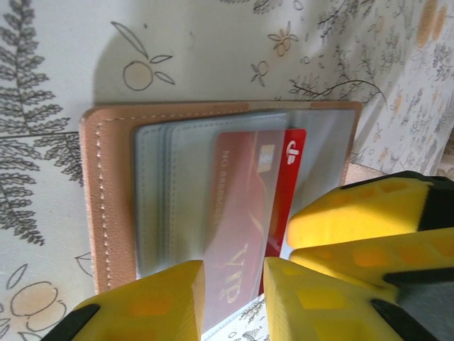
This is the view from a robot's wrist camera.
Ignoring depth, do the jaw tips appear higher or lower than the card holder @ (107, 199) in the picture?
lower
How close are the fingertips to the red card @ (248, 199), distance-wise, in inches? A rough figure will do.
1
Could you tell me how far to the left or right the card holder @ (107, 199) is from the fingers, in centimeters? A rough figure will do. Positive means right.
-3
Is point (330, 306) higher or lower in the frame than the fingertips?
lower
